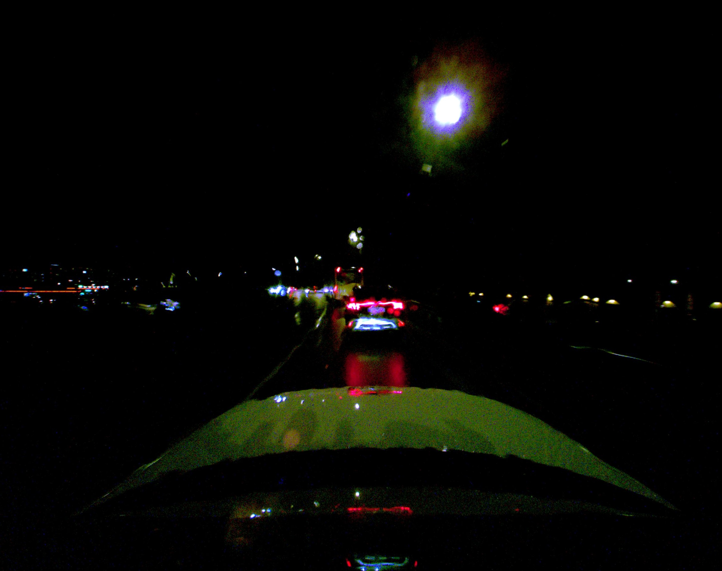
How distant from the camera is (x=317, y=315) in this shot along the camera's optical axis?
1436 cm

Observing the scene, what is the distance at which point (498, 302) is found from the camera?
9.11 meters

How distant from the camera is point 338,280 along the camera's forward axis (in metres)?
22.0

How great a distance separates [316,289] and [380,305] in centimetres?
5228

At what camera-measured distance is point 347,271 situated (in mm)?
22170

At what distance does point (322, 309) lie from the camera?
1794 cm

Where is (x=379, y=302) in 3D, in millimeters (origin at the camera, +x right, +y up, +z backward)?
(344, -476, -7073)

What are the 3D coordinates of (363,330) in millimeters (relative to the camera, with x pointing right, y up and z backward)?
(-69, -1190, -6958)

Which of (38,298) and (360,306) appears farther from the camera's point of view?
(38,298)

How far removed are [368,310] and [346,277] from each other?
15246 mm

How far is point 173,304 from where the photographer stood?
43.8 ft

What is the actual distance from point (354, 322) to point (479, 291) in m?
5.31

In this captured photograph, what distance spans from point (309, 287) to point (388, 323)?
172 ft

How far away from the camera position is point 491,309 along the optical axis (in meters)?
9.44

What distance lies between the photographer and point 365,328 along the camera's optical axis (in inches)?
274

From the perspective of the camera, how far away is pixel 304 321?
473 inches

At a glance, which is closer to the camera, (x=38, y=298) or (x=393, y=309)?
(x=393, y=309)

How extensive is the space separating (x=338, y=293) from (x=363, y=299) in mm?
15135

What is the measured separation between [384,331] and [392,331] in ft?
0.72

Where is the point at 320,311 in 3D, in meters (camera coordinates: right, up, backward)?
(-2.93, -1.70, -17.31)
